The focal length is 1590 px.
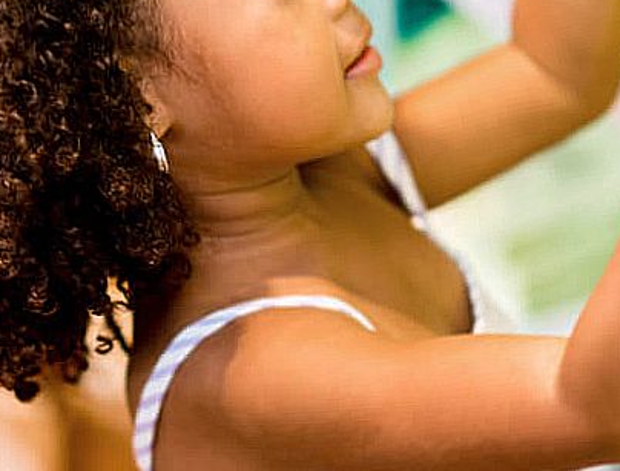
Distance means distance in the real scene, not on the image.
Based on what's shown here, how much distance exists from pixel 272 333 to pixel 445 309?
192 millimetres

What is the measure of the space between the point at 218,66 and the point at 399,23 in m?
0.55

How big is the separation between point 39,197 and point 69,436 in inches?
24.0

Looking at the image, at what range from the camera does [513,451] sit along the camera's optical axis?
0.82 m

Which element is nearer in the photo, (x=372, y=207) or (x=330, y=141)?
(x=330, y=141)

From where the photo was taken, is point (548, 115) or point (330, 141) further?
point (548, 115)

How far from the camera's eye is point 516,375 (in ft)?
2.66

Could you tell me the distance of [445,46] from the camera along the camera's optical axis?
1384 millimetres

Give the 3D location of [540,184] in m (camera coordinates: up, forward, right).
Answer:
(0.04, 1.42, 0.21)

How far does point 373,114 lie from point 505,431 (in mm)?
199

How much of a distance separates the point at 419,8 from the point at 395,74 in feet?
0.23

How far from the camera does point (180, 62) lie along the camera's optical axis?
85 cm

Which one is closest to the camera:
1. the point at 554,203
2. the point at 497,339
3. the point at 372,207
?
the point at 497,339

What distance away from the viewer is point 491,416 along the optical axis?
82 cm

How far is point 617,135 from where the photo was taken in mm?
1413

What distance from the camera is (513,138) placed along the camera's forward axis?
1115 millimetres

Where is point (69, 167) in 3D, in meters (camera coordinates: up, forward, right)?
(0.04, 0.84, -0.12)

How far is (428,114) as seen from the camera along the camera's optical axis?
3.64 feet

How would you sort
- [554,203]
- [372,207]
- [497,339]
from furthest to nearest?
[554,203], [372,207], [497,339]

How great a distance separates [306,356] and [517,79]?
12.8 inches

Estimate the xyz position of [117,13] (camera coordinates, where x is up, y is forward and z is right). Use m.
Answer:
(0.12, 0.83, -0.10)

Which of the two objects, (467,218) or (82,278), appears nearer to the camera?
(82,278)

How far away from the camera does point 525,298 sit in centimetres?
143
